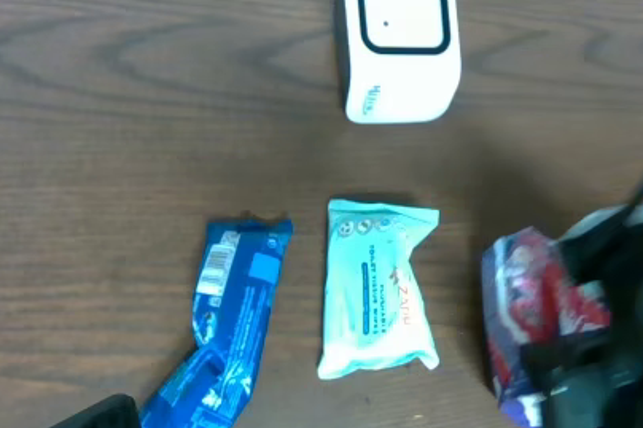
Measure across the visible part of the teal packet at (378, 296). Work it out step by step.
Physical size ≈ 11.8 cm
Endpoints: (378, 204), (378, 368)
Apparent size = 368 - 204 = 164 px
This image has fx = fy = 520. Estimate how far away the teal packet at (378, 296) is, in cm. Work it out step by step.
Distance = focal length × physical size / apparent size = 520 × 11.8 / 164 = 37.4 cm
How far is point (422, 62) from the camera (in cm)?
39.0
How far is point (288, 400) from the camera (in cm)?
35.1
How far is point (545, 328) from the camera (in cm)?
32.7
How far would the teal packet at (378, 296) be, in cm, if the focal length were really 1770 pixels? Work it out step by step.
Distance = focal length × physical size / apparent size = 1770 × 11.8 / 164 = 127.4 cm
